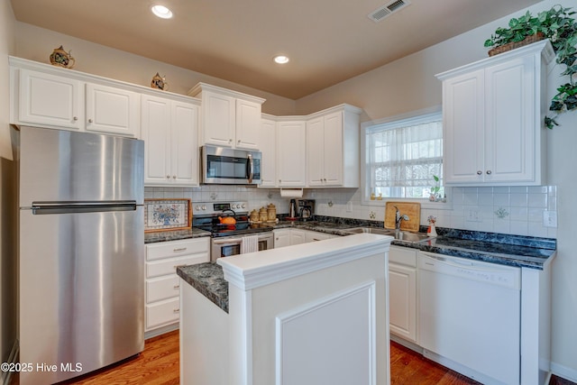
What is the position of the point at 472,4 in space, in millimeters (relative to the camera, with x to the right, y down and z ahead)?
(1431, -1462, 2072)

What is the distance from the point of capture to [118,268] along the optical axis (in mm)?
2135

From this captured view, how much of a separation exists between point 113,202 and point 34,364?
3.91ft

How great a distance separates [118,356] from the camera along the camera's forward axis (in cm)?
214

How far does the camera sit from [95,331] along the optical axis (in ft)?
6.68

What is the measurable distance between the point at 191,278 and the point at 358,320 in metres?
0.83

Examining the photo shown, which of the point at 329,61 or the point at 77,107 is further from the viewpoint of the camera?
the point at 329,61

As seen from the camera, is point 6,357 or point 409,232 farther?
point 409,232

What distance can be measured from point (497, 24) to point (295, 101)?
272cm

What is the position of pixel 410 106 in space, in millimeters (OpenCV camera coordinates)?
(1318, -924, 2881)

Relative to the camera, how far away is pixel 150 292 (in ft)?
8.09

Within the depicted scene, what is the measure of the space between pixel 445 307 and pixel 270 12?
2716 mm

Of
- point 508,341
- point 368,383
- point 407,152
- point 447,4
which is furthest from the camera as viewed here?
point 407,152

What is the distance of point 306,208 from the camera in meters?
4.06

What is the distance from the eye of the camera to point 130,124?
2.55m

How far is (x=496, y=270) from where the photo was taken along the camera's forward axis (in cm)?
179

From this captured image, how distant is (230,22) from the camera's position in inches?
90.8

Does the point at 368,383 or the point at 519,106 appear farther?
the point at 519,106

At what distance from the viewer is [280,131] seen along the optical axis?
12.2 ft

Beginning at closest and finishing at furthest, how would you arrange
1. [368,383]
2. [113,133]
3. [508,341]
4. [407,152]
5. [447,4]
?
1. [368,383]
2. [508,341]
3. [447,4]
4. [113,133]
5. [407,152]

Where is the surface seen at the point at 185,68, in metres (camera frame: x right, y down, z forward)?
(-1.25, -1.50, 3.25)

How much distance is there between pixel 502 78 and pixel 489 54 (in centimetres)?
26

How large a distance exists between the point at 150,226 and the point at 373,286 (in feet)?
8.16
